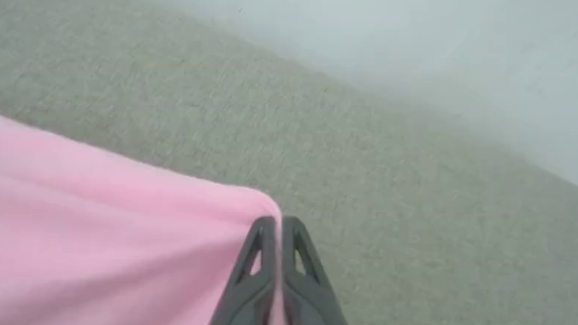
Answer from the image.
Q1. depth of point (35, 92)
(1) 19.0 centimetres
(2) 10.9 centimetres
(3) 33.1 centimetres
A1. (1) 19.0 centimetres

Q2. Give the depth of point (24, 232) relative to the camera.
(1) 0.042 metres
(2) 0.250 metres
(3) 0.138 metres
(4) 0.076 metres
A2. (3) 0.138 metres

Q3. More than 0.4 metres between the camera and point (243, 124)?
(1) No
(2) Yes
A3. (1) No

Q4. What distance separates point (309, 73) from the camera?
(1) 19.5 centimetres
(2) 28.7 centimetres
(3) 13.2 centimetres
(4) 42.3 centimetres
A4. (2) 28.7 centimetres

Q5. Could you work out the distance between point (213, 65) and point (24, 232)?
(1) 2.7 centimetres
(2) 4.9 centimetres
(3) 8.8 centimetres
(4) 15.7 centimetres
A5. (4) 15.7 centimetres

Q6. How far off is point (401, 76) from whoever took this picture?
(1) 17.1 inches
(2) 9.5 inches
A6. (1) 17.1 inches

